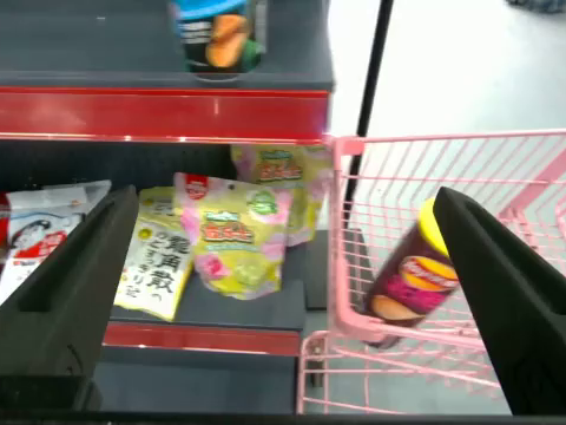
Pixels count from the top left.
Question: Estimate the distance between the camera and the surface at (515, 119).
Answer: 2030 mm

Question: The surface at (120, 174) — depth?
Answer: 751 mm

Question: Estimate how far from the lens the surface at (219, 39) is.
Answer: 263 mm

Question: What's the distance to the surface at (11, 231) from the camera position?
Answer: 647 mm

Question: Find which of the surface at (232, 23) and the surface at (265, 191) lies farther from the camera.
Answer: the surface at (265, 191)

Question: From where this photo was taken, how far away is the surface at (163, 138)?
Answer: 295 mm

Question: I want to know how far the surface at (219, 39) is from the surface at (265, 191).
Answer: 280 mm

